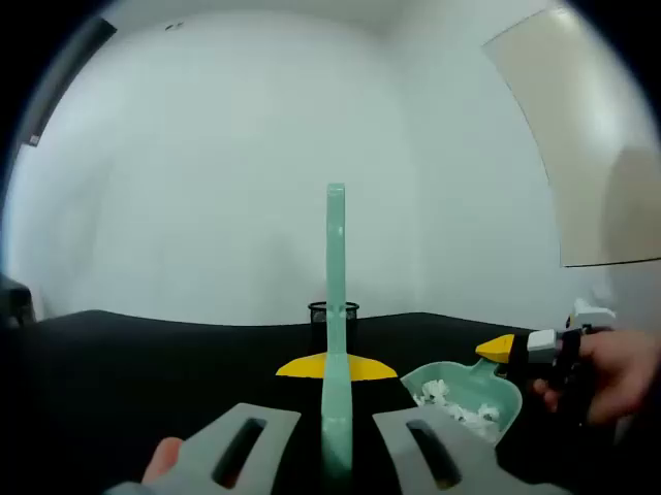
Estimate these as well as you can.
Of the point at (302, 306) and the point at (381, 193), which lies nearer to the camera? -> the point at (302, 306)
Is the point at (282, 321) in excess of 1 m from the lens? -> no
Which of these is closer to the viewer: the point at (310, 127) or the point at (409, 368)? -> the point at (409, 368)
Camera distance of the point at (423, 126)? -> about 0.718 m
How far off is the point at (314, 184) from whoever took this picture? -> about 0.652 m
